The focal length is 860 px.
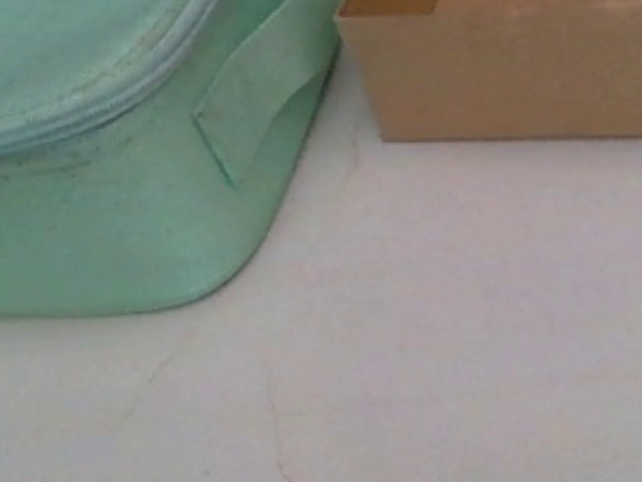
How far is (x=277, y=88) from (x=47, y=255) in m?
0.10

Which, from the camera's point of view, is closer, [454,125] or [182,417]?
[182,417]

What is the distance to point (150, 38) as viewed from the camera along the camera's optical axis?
255 millimetres

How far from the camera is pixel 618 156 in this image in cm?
28.3

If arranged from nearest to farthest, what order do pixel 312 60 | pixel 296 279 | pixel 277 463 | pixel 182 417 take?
1. pixel 277 463
2. pixel 182 417
3. pixel 296 279
4. pixel 312 60

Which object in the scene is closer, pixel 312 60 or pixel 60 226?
pixel 60 226

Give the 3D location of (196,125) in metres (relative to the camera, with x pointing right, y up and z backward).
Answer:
(-0.040, 0.037, -0.275)

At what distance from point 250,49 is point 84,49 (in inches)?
2.20

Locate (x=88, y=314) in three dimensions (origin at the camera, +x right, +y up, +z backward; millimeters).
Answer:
(-85, -26, -319)

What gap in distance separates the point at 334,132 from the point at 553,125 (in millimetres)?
90

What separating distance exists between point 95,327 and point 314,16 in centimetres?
14.0

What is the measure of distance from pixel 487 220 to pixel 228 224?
87 millimetres

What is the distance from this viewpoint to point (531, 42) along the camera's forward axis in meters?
0.26

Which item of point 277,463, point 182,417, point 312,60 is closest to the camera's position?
point 277,463

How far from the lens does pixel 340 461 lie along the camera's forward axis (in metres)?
0.25

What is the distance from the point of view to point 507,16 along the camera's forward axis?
260mm

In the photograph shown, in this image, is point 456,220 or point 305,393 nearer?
point 305,393

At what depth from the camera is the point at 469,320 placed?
262 millimetres

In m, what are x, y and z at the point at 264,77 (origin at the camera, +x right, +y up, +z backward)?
(-0.020, 0.058, -0.301)

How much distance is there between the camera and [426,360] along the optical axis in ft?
0.84

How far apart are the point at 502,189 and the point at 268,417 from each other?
0.11 metres

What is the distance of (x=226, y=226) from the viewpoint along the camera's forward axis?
296mm

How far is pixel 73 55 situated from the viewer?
0.885 ft
